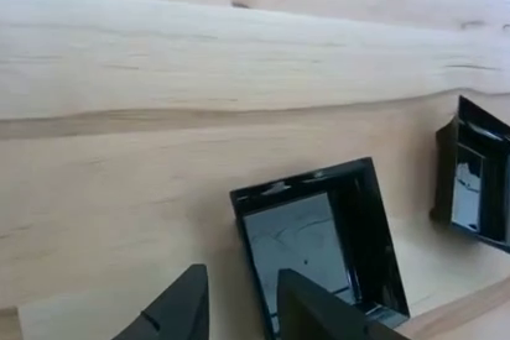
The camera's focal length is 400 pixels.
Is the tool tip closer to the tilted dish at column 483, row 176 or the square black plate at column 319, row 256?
square black plate
